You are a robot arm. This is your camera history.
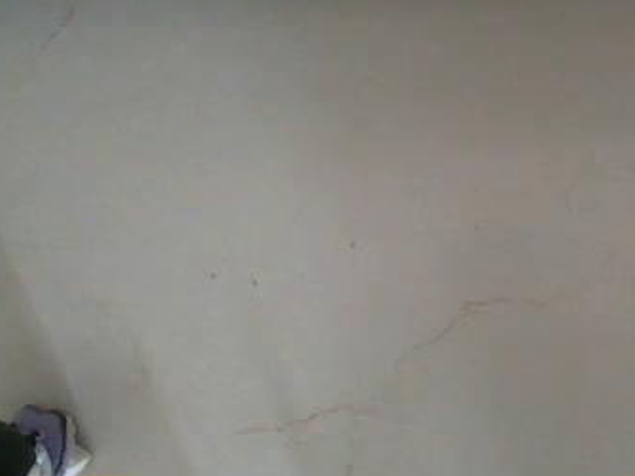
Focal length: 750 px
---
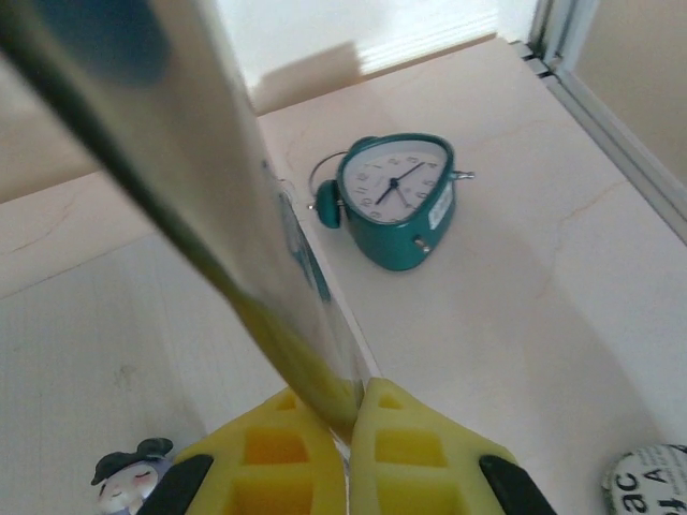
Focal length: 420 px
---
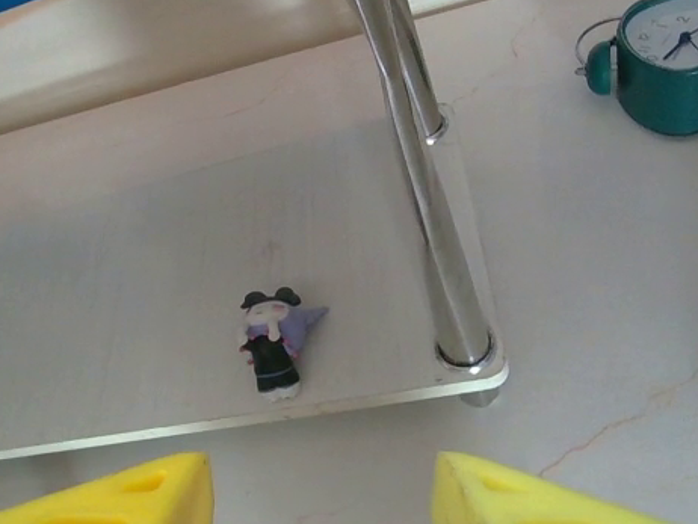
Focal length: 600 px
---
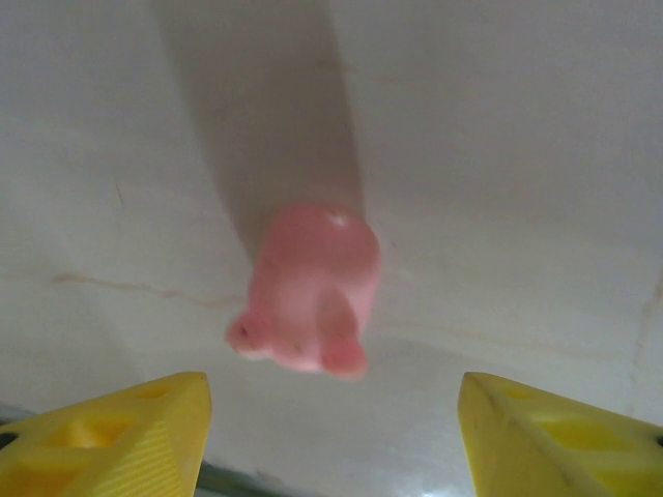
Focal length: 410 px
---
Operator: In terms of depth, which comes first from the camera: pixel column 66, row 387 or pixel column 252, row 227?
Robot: pixel column 252, row 227
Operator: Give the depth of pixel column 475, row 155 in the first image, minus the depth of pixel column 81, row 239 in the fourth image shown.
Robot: 10.9 cm
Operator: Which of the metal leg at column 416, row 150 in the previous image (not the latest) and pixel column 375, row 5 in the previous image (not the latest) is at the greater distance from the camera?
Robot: the metal leg at column 416, row 150 in the previous image (not the latest)
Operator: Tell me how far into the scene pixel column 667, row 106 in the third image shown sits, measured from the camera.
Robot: approx. 39.3 cm
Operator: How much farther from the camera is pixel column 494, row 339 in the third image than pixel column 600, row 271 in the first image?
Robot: 8.7 cm
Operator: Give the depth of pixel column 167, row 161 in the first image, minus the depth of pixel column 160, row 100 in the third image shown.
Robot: -37.4 cm
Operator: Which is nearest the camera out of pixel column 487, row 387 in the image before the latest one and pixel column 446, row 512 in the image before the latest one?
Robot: pixel column 446, row 512 in the image before the latest one
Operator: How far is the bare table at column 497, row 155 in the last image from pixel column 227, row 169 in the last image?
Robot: approx. 6.7 cm
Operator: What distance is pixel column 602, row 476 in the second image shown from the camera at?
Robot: approx. 22.9 cm
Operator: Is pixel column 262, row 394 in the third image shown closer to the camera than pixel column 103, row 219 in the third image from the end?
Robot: yes
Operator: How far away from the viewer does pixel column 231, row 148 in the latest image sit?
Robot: approx. 10.1 cm
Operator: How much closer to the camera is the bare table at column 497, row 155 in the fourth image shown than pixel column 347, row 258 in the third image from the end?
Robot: 22.6 cm
